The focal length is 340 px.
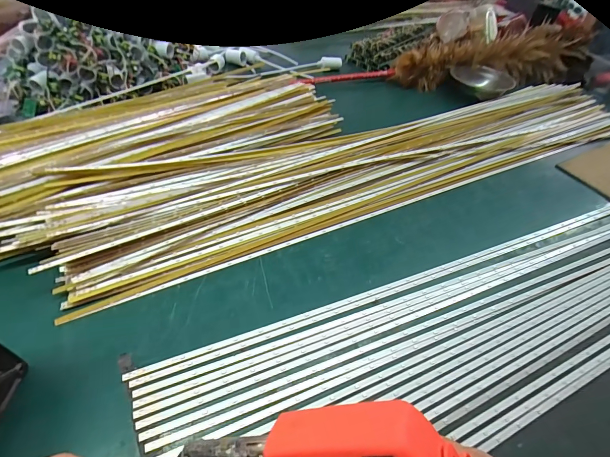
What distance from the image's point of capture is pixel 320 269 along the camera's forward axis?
39.6cm

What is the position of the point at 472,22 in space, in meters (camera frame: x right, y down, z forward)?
(0.433, -0.535, 0.876)

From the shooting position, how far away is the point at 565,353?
338mm

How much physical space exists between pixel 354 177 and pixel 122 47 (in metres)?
0.478

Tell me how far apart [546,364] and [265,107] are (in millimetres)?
496

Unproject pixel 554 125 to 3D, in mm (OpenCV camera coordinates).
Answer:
(468, -194, 635)

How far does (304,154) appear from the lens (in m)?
0.504

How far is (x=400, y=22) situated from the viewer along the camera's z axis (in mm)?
1078

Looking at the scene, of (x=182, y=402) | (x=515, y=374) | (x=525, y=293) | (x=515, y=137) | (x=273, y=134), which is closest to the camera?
(x=182, y=402)

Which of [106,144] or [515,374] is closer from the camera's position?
[515,374]

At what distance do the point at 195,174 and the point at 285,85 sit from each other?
0.263 metres

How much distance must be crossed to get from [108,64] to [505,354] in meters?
0.738

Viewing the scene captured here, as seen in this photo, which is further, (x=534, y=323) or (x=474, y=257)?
(x=474, y=257)

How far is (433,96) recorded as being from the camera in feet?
2.447

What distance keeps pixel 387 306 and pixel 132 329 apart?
26.2 centimetres

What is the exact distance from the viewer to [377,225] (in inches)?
17.89

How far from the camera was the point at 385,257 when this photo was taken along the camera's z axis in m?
0.413

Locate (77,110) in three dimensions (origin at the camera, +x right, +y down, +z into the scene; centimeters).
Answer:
(-38.7, -20.1, 57.7)

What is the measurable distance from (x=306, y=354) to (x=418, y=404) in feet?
0.355

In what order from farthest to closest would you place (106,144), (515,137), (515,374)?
(515,137), (106,144), (515,374)

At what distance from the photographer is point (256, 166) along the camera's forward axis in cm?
47.8

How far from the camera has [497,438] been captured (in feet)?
0.935

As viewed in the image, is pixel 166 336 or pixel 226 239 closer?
pixel 166 336
